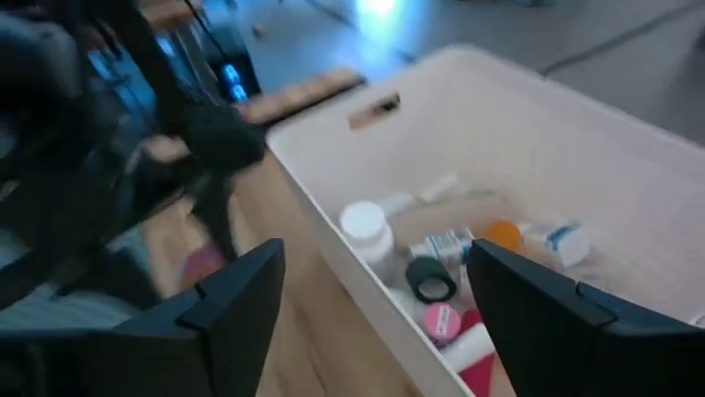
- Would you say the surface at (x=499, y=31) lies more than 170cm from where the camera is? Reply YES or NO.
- YES
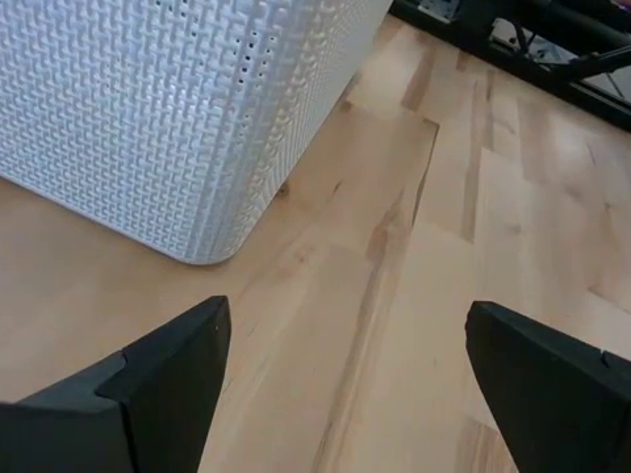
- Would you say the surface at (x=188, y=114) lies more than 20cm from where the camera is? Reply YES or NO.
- NO
